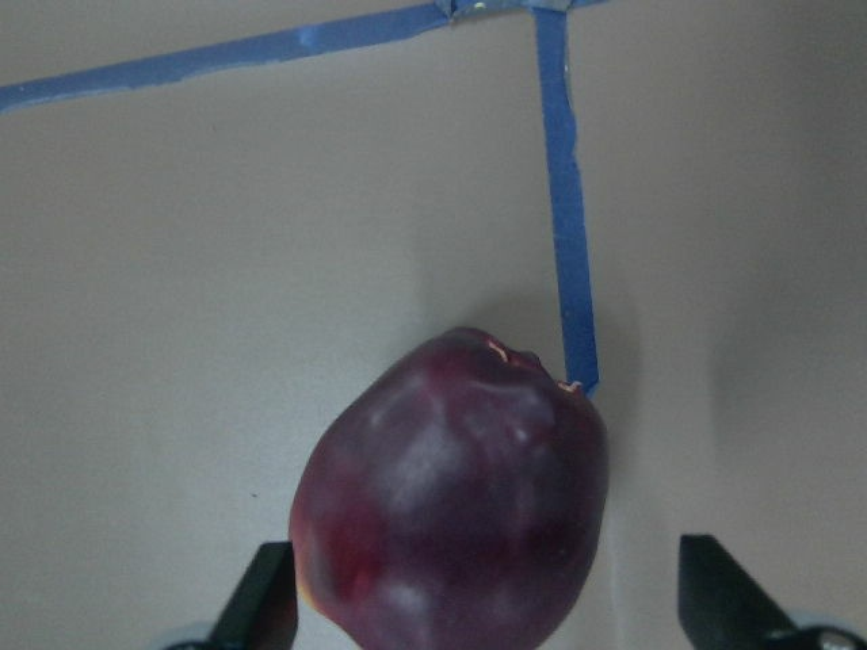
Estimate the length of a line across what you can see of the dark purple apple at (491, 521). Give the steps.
Real size ≈ 8.0 cm
Opposite edges: (319, 442), (589, 566)
Apparent size = sqrt((589 - 319)^2 + (566 - 442)^2) = 297 px
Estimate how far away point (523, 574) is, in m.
0.152
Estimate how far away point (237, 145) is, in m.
0.206
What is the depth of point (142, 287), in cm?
21.5
